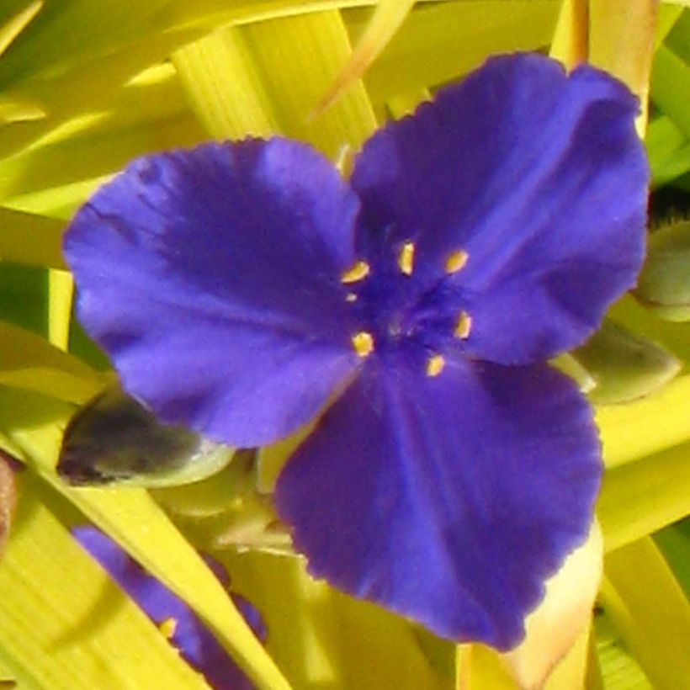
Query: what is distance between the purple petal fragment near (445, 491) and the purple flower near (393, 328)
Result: 1.2 cm
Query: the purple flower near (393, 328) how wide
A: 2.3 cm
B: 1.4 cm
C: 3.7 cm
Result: C
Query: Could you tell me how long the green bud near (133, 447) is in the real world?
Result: 1.1 cm
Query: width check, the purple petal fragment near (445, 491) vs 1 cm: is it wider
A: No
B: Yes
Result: B
